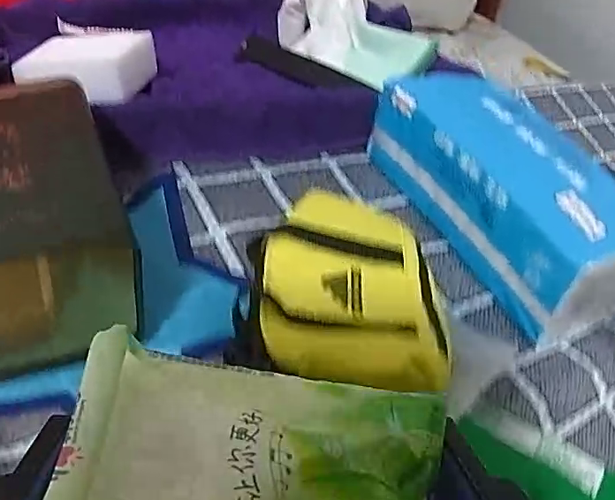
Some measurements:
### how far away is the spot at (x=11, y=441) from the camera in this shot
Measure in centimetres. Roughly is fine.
16

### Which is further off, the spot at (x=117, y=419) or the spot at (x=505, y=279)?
spot at (x=505, y=279)

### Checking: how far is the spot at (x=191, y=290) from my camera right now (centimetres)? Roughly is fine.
23

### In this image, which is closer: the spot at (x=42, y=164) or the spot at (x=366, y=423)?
spot at (x=366, y=423)

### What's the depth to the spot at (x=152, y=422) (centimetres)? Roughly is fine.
9

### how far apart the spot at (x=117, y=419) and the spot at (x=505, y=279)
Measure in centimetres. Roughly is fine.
21

